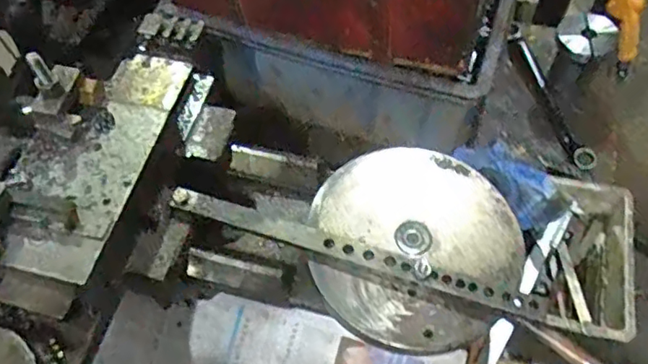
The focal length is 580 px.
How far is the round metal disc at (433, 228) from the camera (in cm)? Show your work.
Opposite edges: (308, 261), (525, 261)
True span ≈ 19.2 cm
Span in the image = 525 - 308 = 217 px
Depth = focal length · true span / span in the image = 580 · 19.2 / 217 = 51.3 cm
